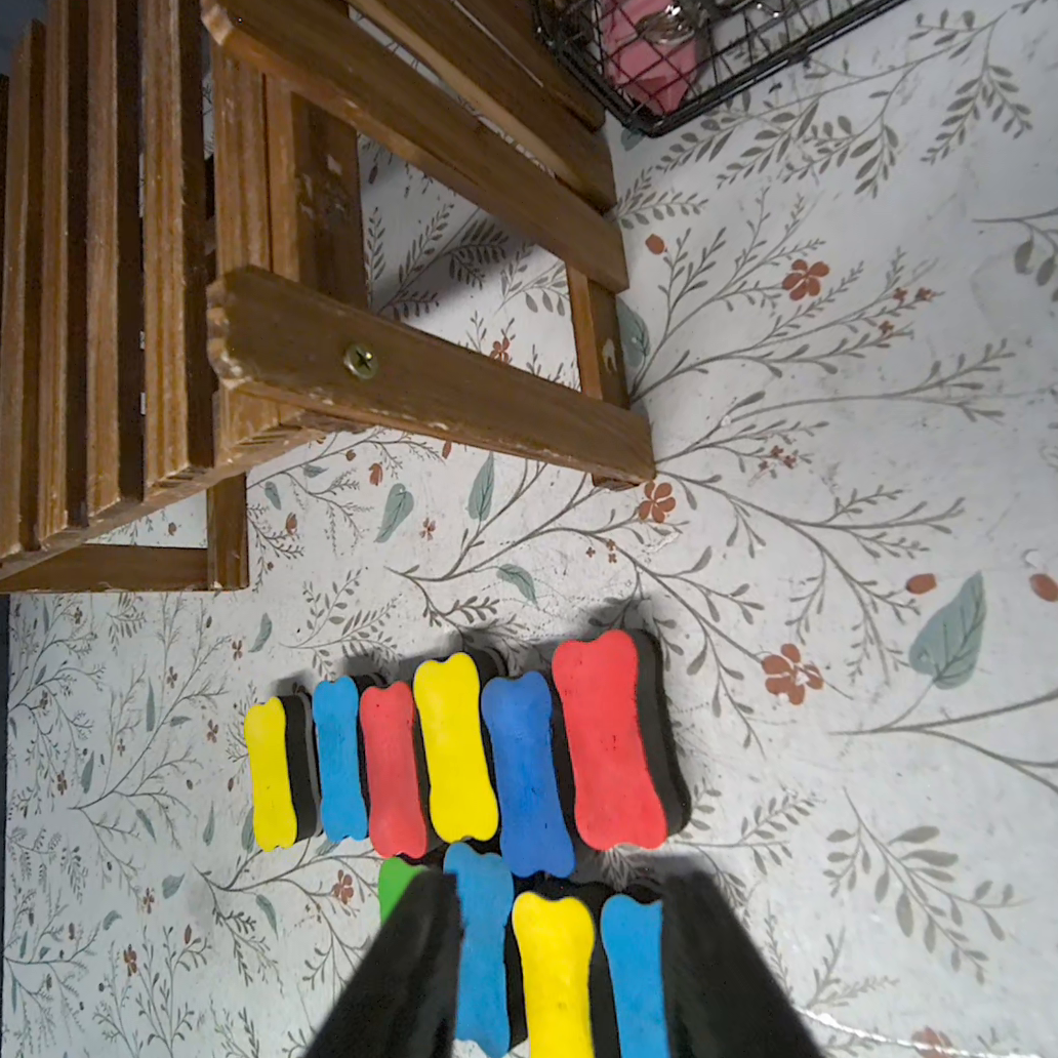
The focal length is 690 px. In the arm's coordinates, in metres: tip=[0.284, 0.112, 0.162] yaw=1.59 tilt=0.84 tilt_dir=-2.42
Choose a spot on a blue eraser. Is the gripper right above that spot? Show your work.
Blue eraser: at (518, 702)
Where the gripper would land: (859, 745)
Offset right in the image ≈ -0.123 m
Offset up in the image ≈ 0.006 m
Image right, in the arm's axes = (cos(yaw), sin(yaw)) = (cos(1.59), sin(1.59)) = (-0.019, 1.000)
Image up, in the arm's axes = (-sin(yaw), cos(yaw)) = (-1.000, -0.019)
Move = offset right × image right + offset up × image up = -0.123 × (-0.019, 1.000) + 0.006 × (-1.000, -0.019) = (-0.004, -0.123) m
Goal = tip + move = (0.284, 0.112) + (-0.004, -0.123) = (0.280, -0.011) m
Distance to move = √((-0.004)² + (-0.123)²) = 0.123 m
Lined up (within 0.02 m)? 0.123 ≥ 0.02, so no
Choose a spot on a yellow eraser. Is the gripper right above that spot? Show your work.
Yellow eraser: at (463, 801)
Where the gripper would land: (859, 745)
Offset right in the image ≈ -0.154 m
Offset up in the image ≈ -0.034 m
Image right, in the arm's axes = (cos(yaw), sin(yaw)) = (cos(1.59), sin(1.59)) = (-0.019, 1.000)
Image up, in the arm's axes = (-sin(yaw), cos(yaw)) = (-1.000, -0.019)
Move = offset right × image right + offset up × image up = -0.154 × (-0.019, 1.000) + (-0.034) × (-1.000, -0.019) = (0.037, -0.153) m
Goal = tip + move = (0.284, 0.112) + (0.037, -0.153) = (0.321, -0.041) m
Distance to move = √(0.037² + (-0.153)²) = 0.157 m
Lined up (within 0.02 m)? 0.157 ≥ 0.02, so no
